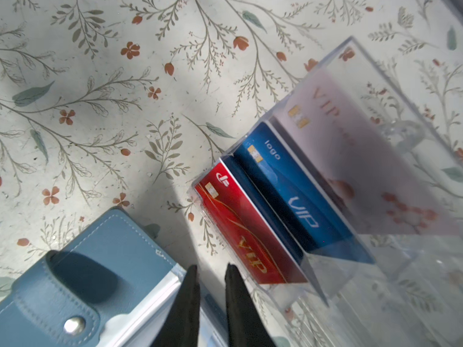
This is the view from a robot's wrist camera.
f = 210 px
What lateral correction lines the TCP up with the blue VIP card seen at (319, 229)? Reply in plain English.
Lining my fingers up with the blue VIP card seen at (319, 229) takes a sideways move of 6.1cm right.

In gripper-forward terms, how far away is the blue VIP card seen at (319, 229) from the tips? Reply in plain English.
The approach-axis offset between the TCP and the blue VIP card seen at (319, 229) is 2.5cm.

